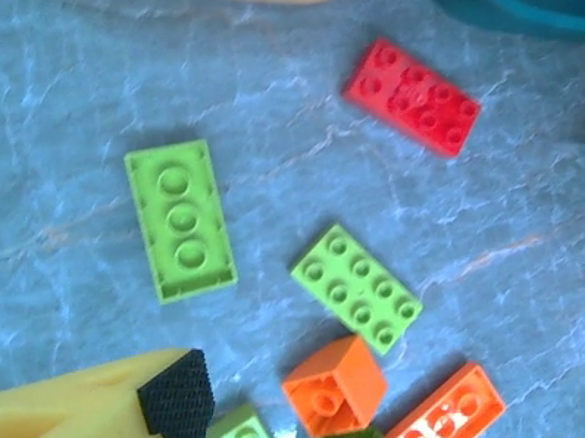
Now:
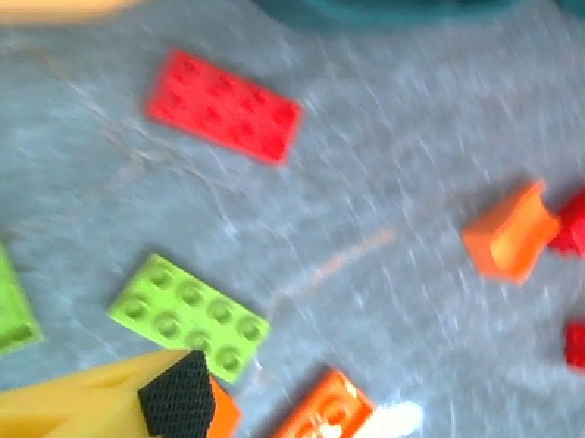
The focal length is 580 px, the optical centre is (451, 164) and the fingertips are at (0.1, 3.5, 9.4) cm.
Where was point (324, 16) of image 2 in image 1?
[510, 15]
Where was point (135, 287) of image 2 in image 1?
[316, 250]
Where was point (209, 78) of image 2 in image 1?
[403, 67]
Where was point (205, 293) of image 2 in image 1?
[370, 267]
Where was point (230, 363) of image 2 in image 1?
[384, 337]
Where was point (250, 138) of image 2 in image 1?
[430, 129]
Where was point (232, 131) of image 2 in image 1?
[416, 120]
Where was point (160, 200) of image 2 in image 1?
[344, 175]
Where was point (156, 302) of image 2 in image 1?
[330, 267]
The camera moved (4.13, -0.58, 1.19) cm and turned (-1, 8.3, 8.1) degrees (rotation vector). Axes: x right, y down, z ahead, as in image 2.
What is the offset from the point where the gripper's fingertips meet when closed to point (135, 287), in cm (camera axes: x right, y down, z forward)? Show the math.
Same point in image 1: (316, 250)
Lens distortion: small
With the camera's turn undone = (316, 250) rotated by (1, -8.3, -8.1) degrees = (238, 268)
Parallax in x = 238 - 135 = 103 px
Pixels from centre = 238 - 451 = -213 px
Depth = (focal length × move right - pixels from centre × move ahead) / parallax = (580 × 4.13 - (-213) × 1.19) / 103 = (2395.4 - (-253.47)) / 103 = 2648.87 / 103 = 25.7 cm
Right of the camera = (x - centre x) × depth / focal length = (135 - 451) × 25.7 / 580 = -14.0 cm
Down from the camera = (y - centre y) × depth / focal length = (287 - 164) × 25.7 / 580 = 5.5 cm
Offset = (right, down, depth) - fingertips = (-14.0, 5.5, 25.7) - (0.1, 3.5, 9.4) = (-14.1, 2.0, 16.3) cm
Between the fingers? no
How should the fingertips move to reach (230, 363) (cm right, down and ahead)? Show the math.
Same point in image 1: (384, 337)
Lens distortion: small
With the camera's turn undone = (384, 337) rotated by (1, -8.3, -8.1) degrees = (323, 344)
Parallax in x = 323 - 230 = 93 px
Pixels from centre = 323 - 451 = -128 px
Depth = (focal length × move right - pixels from centre × move ahead) / parallax = (580 × 4.13 - (-128) × 1.19) / 93 = (2395.4 - (-152.32)) / 93 = 2547.72 / 93 = 27.4 cm
Right of the camera ≈ -10.6 cm
Down from the camera ≈ 9.5 cm
Offset = (right, down, depth) - fingertips = (-10.6, 9.5, 27.4) - (0.1, 3.5, 9.4) = (-10.7, 6.0, 18.0) cm
Between the fingers? no
